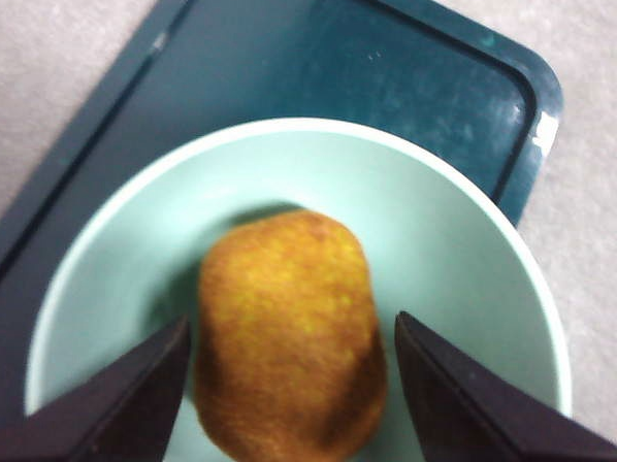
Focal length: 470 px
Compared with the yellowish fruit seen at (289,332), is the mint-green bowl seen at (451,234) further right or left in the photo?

Right

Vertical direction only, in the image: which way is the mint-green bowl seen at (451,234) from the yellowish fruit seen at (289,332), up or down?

Up

